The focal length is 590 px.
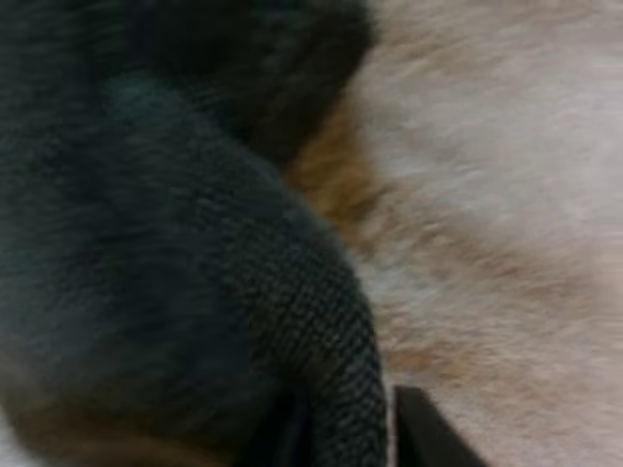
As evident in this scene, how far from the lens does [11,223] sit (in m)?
0.145

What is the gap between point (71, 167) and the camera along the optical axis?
143 mm

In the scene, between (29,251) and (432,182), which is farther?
(432,182)

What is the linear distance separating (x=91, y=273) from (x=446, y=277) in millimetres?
119

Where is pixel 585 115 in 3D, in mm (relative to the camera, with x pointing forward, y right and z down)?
(202, 90, -43)

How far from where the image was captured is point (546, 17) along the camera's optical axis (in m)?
0.191

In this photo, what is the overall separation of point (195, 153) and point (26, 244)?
48mm

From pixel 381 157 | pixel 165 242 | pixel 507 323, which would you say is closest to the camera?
pixel 165 242

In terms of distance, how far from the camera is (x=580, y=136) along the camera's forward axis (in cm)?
20.4

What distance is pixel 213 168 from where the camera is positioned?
13.6 centimetres

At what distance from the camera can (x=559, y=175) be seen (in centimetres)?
20.7

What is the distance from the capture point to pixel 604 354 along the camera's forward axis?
9.08 inches

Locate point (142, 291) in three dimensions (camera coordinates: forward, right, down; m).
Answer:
(0.141, -0.042, 0.012)

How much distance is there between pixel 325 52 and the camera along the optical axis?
0.162 m

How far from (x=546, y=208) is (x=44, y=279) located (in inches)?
6.35

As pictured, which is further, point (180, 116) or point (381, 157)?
point (381, 157)

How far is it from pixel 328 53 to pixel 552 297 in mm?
124

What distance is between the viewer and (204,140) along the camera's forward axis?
14.1cm

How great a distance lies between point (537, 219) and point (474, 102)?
4.8 cm

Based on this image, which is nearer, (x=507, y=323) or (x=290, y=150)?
(x=290, y=150)

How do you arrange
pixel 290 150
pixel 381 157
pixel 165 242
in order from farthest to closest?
pixel 381 157 → pixel 290 150 → pixel 165 242

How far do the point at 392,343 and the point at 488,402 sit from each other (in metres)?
0.047

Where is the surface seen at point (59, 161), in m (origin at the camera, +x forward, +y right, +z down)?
(0.143, -0.062, -0.020)
